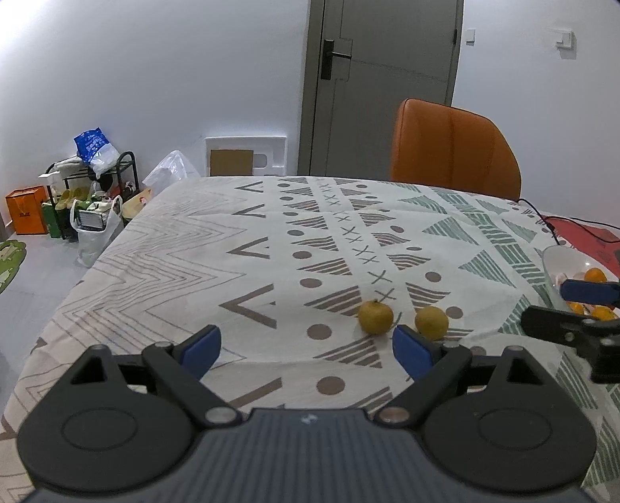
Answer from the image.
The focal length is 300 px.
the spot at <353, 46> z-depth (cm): 130.6
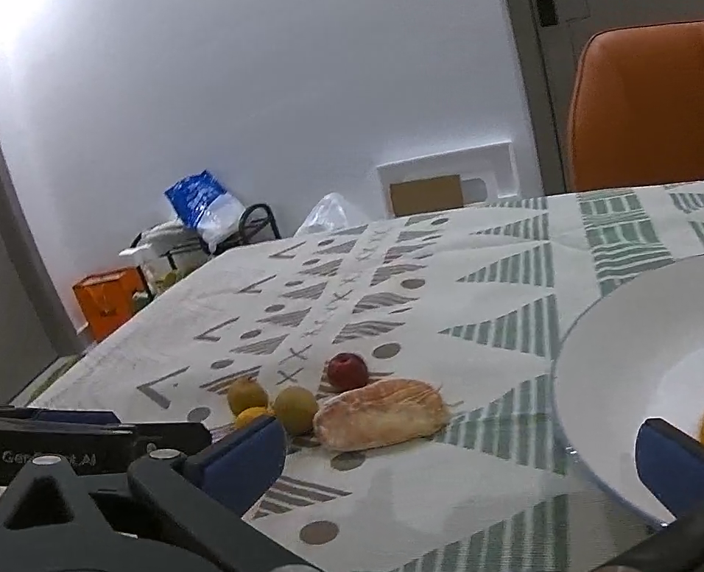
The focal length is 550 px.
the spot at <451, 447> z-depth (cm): 25.2
